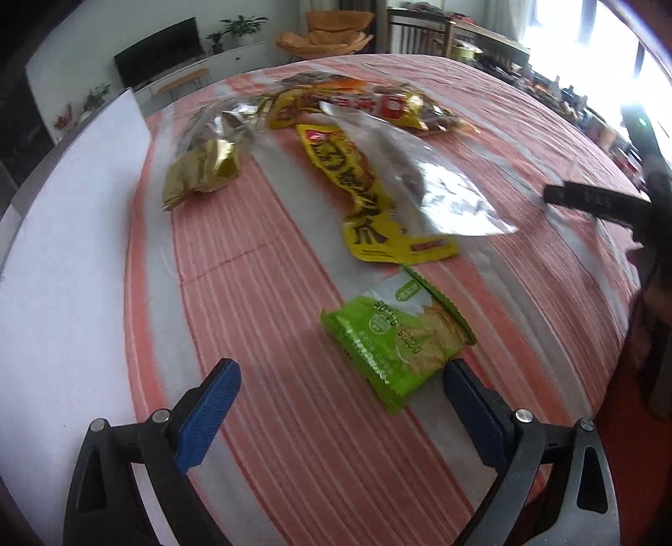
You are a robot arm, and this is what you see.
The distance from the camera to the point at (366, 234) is 14.7 cm.
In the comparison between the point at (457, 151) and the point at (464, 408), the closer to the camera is the point at (464, 408).
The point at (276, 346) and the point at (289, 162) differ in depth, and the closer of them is the point at (276, 346).
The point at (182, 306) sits 13.1 cm from the camera.
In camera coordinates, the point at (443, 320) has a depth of 11.3 cm.
